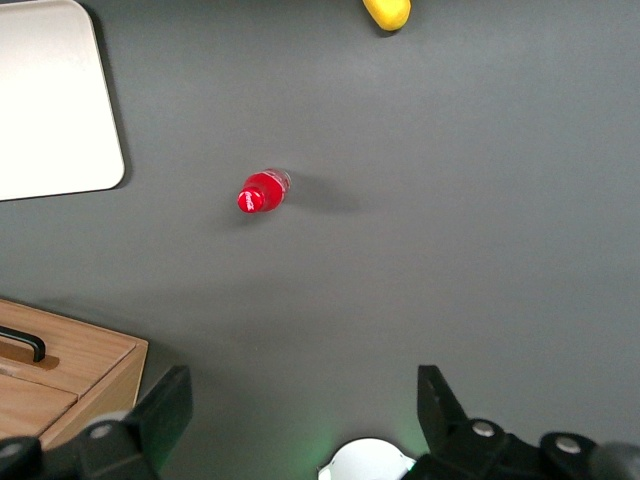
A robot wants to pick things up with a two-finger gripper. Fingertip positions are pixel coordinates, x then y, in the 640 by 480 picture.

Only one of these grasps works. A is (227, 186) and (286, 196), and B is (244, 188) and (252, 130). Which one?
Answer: A

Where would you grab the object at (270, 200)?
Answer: [[252, 225], [262, 169]]

